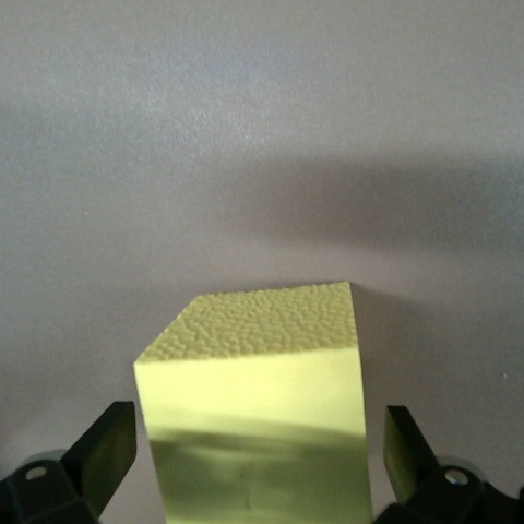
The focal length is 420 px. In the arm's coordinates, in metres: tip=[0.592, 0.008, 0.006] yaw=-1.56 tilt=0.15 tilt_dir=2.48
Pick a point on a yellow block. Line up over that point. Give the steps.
Yellow block: at (251, 393)
Spot straight below the gripper: (260, 426)
Offset right in the image ≈ 0.006 m (as if seen from straight overhead; perspective puts the point's pixel left of the landing spot)
Offset up in the image ≈ 0.041 m
Image right, in the arm's axes = (cos(yaw), sin(yaw)) = (cos(-1.56), sin(-1.56)) = (0.011, -1.000)
Image up, in the arm's axes = (-sin(yaw), cos(yaw)) = (1.000, 0.011)
Move = offset right × image right + offset up × image up = 0.006 × (0.011, -1.000) + 0.041 × (1.000, 0.011) = (0.041, -0.006) m
Target = tip + move = (0.592, 0.008) + (0.041, -0.006) = (0.633, 0.002) m
Distance to move = √(0.041² + (-0.006)²) = 0.041 m
Lined up to begin with (within 0.02 m)? 0.041 ≥ 0.02, so no
